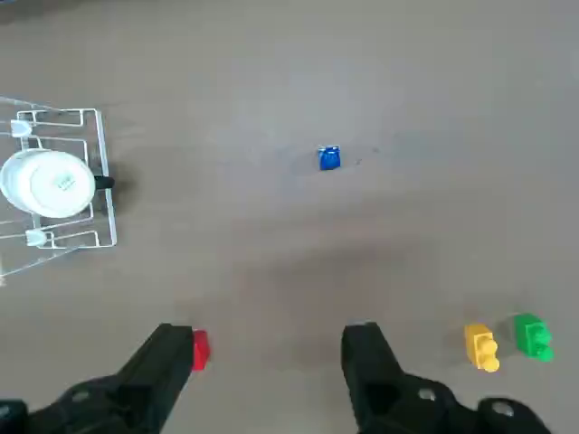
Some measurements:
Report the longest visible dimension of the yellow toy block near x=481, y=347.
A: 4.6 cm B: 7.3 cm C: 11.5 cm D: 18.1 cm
B
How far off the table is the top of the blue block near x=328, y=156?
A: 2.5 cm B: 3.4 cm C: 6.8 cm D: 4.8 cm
D
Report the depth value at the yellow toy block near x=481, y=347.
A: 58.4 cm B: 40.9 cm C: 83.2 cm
A
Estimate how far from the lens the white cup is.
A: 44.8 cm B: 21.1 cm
A
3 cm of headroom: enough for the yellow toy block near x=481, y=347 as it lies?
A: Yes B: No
B
